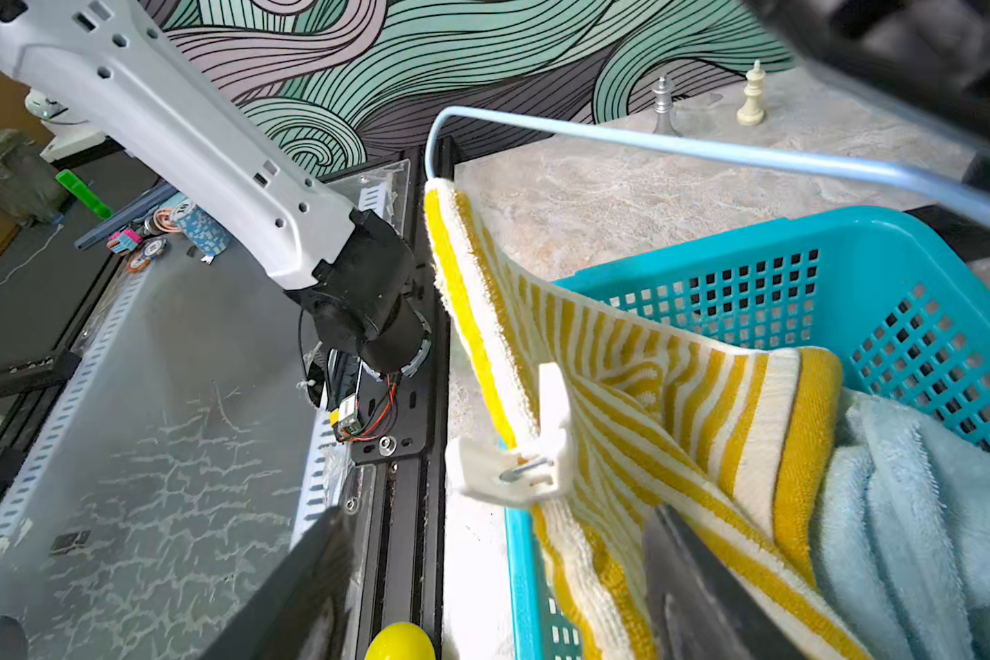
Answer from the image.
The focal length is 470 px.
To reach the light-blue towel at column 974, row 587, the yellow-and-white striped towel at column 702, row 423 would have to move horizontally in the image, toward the right.
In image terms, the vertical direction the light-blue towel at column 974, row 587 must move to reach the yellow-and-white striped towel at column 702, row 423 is up.
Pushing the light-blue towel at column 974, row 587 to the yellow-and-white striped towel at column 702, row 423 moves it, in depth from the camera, farther
